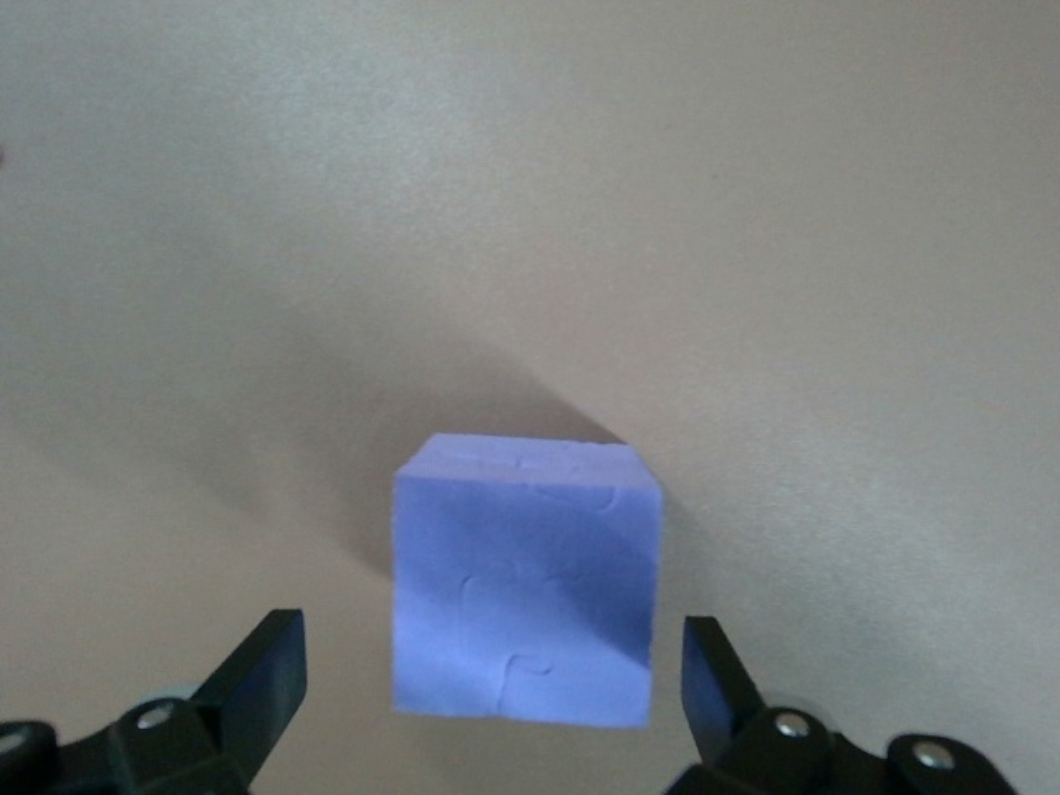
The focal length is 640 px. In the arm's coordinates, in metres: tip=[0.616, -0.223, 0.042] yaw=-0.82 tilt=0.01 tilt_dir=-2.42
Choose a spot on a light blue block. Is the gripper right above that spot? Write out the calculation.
Light blue block: at (527, 537)
Where the gripper would land: (494, 647)
Gap right in the picture ~ 0.009 m
Gap up in the picture ~ 0.034 m
Picture right, in the arm's axes = (cos(yaw), sin(yaw)) = (cos(-0.82), sin(-0.82)) = (0.682, -0.731)
Picture up, in the arm's axes = (-sin(yaw), cos(yaw)) = (0.731, 0.682)
Move = gap right * picture right + gap up * picture up = 0.009 * (0.682, -0.731) + 0.034 * (0.731, 0.682) = (0.031, 0.017) m
New position = tip + move = (0.616, -0.223) + (0.031, 0.017) = (0.647, -0.206) m
Length of the move = sqrt(0.031**2 + 0.017**2) = 0.035 m
Lined up (within 0.02 m)? 0.035 >= 0.02, so no
